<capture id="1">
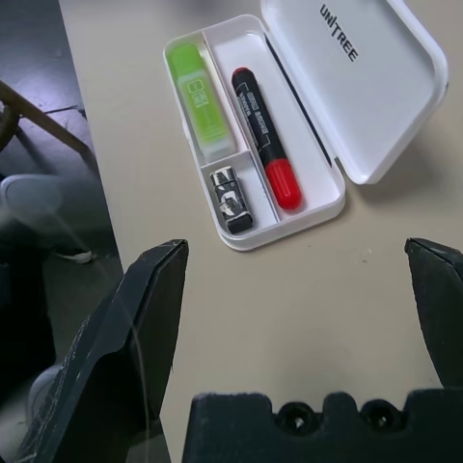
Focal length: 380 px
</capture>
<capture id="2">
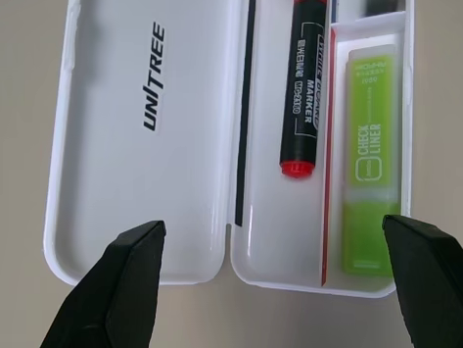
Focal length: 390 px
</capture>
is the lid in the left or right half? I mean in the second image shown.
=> left
